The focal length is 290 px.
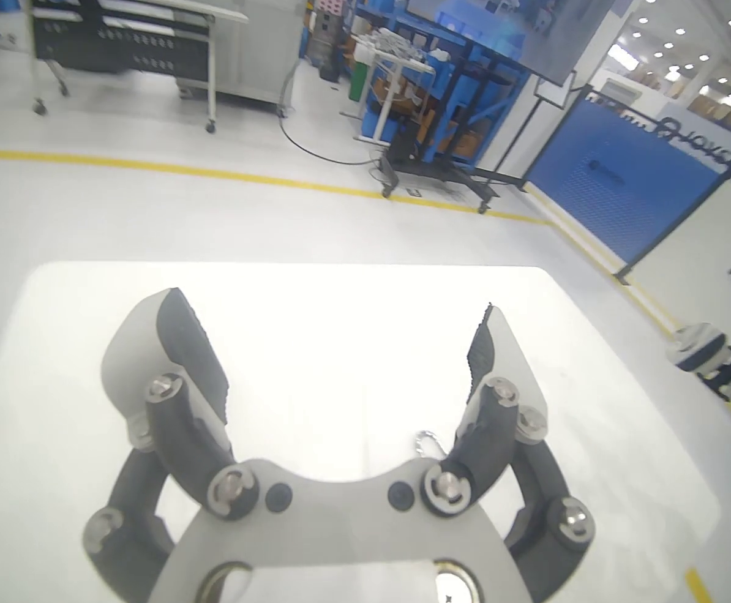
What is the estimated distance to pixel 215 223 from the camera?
1485mm

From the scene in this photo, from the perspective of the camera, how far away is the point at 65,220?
3.935 feet

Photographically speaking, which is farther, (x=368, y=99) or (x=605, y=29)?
(x=368, y=99)

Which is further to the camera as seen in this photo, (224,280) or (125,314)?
(224,280)

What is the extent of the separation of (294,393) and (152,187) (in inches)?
69.81

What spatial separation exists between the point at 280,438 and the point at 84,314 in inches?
10.70

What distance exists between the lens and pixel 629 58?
3.139 metres

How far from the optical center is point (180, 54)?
6.027 feet

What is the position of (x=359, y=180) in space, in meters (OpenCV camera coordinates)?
(-0.050, -0.964, 2.305)

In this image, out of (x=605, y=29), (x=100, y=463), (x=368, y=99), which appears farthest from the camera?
(x=368, y=99)

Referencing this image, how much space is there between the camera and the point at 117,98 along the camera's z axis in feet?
6.757

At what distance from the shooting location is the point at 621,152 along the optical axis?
253.3 cm

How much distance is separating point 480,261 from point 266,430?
2022mm

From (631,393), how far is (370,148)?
9.443 feet

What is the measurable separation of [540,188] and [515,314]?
130.76 inches

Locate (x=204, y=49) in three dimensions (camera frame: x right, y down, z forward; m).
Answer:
(-1.125, -1.772, 1.862)

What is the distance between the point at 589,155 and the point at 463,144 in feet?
3.963

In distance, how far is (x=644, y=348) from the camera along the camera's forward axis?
2067mm

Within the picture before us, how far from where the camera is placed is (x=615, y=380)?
58.7cm

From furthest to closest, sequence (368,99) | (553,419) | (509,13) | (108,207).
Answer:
1. (368,99)
2. (509,13)
3. (108,207)
4. (553,419)

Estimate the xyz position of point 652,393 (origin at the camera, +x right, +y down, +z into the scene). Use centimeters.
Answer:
(175.2, 56.1, 175.1)

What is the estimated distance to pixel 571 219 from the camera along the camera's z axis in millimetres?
2989

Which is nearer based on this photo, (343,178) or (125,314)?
(125,314)
